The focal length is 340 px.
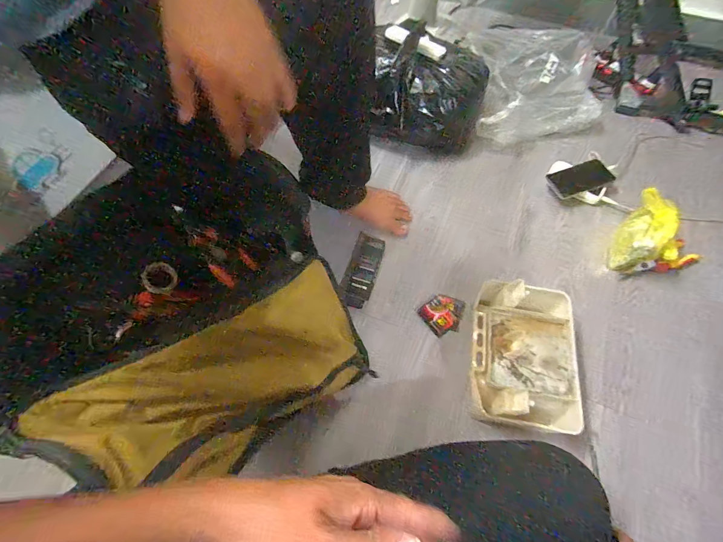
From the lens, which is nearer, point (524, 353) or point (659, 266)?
point (524, 353)

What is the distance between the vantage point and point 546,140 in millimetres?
902

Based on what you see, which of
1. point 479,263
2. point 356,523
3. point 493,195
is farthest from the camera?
point 493,195

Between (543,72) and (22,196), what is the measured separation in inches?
49.38

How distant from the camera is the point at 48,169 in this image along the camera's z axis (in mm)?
726

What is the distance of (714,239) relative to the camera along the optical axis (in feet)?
2.470

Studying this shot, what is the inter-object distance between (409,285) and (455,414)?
0.263 meters

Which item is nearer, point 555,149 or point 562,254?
point 562,254

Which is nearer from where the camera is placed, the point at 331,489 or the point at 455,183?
the point at 331,489

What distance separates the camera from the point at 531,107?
91.4 centimetres

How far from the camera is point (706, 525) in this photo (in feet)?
1.402

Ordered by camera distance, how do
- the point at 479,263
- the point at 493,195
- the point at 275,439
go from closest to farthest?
the point at 275,439 → the point at 479,263 → the point at 493,195

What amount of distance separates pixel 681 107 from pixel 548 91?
39.4cm

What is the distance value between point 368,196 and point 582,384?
577mm

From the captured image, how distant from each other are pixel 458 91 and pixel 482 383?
0.674m

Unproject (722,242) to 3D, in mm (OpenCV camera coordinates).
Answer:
(785, -62, 733)

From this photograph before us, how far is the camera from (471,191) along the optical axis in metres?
0.814

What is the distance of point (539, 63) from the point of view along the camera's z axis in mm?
900

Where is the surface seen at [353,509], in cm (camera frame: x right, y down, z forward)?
(-0.5, 15.6, 22.2)

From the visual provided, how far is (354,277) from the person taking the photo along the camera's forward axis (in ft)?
2.338

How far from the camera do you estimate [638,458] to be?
0.528m

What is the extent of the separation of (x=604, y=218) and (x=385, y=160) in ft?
1.767

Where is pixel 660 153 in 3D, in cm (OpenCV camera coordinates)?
(81.7, -31.9, 92.0)
